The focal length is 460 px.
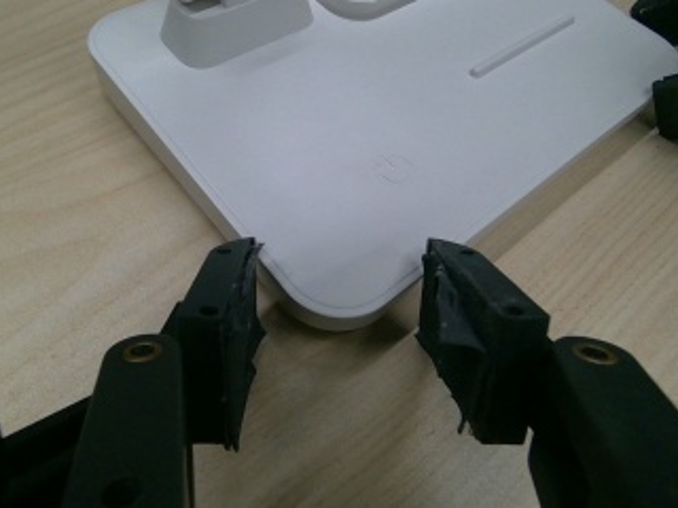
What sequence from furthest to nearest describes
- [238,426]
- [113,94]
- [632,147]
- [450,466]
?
1. [632,147]
2. [113,94]
3. [450,466]
4. [238,426]

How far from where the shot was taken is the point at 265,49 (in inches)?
5.22

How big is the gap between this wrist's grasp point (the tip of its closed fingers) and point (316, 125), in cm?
4.1

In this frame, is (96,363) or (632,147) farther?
(632,147)

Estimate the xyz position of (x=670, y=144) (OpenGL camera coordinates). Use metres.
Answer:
(0.110, 0.036, -0.161)

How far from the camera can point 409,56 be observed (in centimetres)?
14.1

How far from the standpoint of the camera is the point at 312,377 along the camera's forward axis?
10.5 cm

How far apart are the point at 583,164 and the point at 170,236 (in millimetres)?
126

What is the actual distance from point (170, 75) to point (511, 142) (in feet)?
0.303

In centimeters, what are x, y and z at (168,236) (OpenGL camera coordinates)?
(-4.5, 0.5, -11.9)

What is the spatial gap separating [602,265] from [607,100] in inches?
2.06

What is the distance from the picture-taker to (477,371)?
74 millimetres

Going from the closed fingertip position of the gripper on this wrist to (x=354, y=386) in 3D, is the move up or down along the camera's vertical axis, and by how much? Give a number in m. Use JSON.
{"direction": "down", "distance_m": 0.022}

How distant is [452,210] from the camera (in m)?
0.106

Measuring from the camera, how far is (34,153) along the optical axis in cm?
12.8

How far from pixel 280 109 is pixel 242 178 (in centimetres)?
2.7

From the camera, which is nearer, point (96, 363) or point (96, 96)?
point (96, 363)

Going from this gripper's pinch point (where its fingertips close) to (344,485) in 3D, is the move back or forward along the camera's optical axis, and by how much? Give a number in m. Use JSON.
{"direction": "back", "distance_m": 0.020}

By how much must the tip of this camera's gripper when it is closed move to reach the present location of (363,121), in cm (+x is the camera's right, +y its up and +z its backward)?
(0.6, 4.2, -0.6)

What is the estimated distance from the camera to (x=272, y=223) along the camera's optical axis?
3.84 inches

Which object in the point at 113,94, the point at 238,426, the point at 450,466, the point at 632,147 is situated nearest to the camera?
the point at 238,426

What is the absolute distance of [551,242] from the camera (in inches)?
5.25

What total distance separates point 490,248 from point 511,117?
38 millimetres

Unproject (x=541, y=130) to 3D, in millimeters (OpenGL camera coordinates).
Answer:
(55, 34, -130)

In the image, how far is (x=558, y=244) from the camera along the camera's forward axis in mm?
133

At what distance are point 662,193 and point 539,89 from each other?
50 mm

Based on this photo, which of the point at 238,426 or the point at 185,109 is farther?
the point at 185,109
